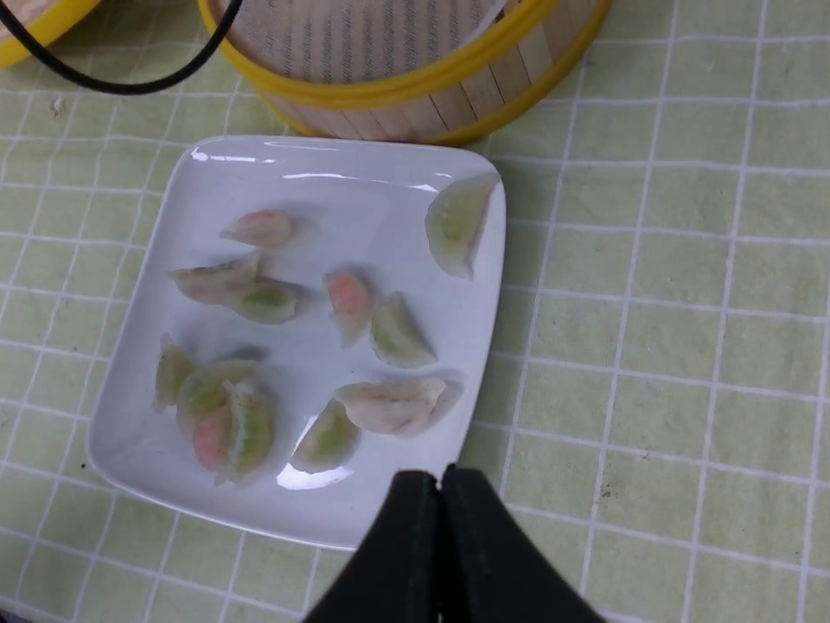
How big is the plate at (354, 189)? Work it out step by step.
Actual size ~ 23.7 cm
Edge pixels: (251, 530), (358, 141)
Size in the image = sqrt((358 - 251)**2 + (530 - 141)**2) = 403 px
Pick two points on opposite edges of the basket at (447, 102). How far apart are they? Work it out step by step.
Actual size ~ 18.8 cm
Edge pixels: (258, 92), (574, 64)
Size in the image = sqrt((574 - 258)**2 + (92 - 64)**2) = 317 px
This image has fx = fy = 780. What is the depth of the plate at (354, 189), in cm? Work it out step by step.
Depth = focal length * actual size / size in the image = 780 * 23.7 / 403 = 45.9 cm
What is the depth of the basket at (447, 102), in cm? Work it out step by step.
Depth = focal length * actual size / size in the image = 780 * 18.8 / 317 = 46.3 cm
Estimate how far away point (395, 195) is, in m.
0.471
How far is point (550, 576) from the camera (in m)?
0.085
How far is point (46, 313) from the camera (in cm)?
55.0
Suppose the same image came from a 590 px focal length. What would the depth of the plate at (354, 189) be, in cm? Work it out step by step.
Depth = focal length * actual size / size in the image = 590 * 23.7 / 403 = 34.7 cm
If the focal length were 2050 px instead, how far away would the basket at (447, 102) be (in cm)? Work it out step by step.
Depth = focal length * actual size / size in the image = 2050 * 18.8 / 317 = 121.6 cm
